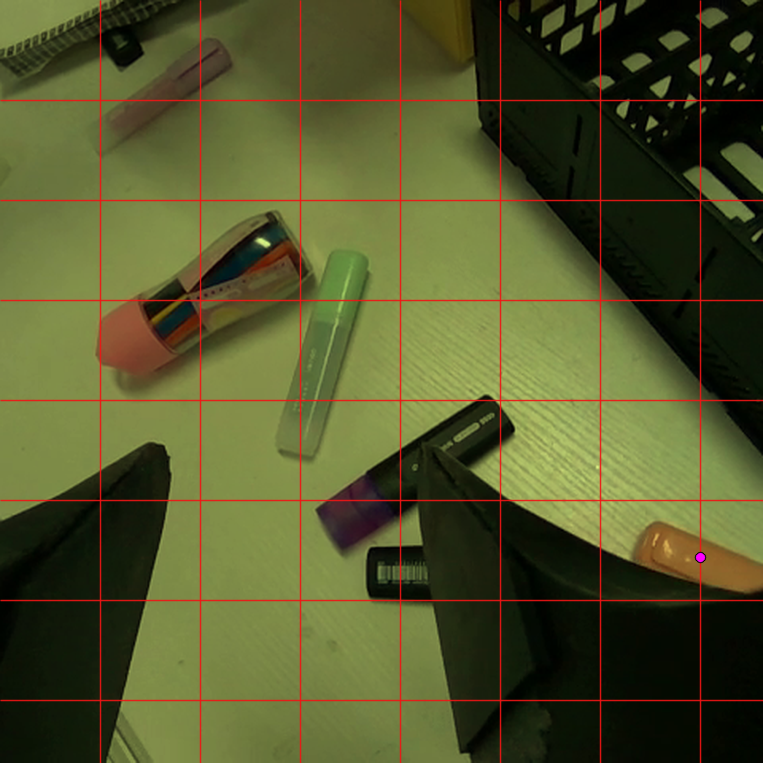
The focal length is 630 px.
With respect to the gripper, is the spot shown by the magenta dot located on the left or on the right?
right
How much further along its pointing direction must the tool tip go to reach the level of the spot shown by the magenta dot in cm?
2.9cm
